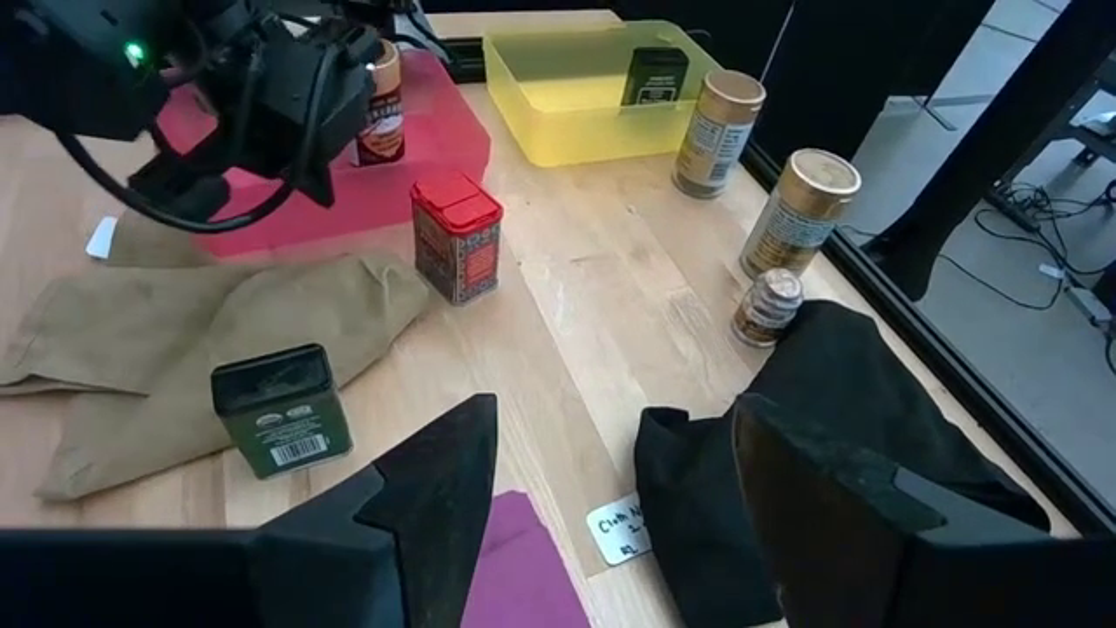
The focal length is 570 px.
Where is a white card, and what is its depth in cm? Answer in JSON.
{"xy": [614, 522], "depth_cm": 35.7}
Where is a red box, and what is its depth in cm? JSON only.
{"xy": [459, 215], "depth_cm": 40.1}
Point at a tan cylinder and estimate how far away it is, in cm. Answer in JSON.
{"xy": [820, 180], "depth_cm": 44.3}
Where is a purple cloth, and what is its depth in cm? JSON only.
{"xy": [520, 593], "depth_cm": 29.4}
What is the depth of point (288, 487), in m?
0.343
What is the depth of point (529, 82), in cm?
68.9
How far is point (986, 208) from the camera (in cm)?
228.7
